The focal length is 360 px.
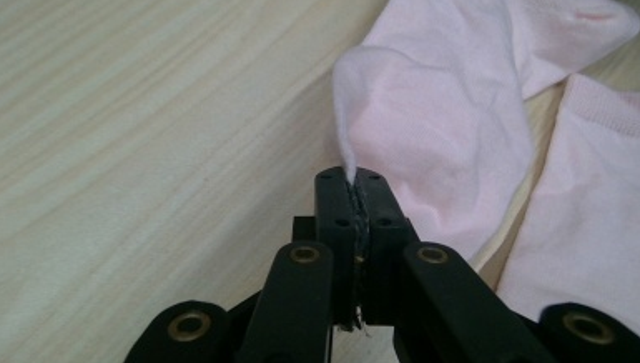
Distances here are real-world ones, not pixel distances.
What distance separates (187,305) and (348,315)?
36 mm

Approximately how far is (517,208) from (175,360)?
0.434 feet

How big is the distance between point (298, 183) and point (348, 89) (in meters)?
0.047

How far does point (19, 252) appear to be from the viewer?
0.388ft

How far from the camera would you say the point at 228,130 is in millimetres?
139

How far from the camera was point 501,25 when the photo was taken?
13.2 centimetres

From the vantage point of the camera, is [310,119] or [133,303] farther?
[310,119]

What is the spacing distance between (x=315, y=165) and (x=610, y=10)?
123 millimetres

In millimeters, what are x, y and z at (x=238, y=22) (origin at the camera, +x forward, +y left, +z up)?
(154, 35, 68)

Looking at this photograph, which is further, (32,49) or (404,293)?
(32,49)

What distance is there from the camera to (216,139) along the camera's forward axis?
0.450 feet

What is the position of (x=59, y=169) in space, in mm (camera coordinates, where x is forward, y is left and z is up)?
(128, 94, 4)

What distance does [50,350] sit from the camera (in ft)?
0.365

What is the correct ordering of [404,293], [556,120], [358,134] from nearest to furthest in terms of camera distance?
1. [404,293]
2. [358,134]
3. [556,120]

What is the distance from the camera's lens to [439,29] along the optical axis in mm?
124

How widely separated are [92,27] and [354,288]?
0.149 meters

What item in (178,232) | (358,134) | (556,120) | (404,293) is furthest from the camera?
(556,120)

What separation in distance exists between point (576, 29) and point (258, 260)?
149 millimetres

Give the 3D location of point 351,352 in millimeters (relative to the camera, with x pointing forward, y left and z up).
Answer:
(120, -10, -57)

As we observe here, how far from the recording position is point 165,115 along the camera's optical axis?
0.138m

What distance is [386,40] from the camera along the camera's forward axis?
0.394 ft

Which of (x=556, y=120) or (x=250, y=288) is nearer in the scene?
(x=250, y=288)

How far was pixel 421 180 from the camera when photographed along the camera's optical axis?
103mm
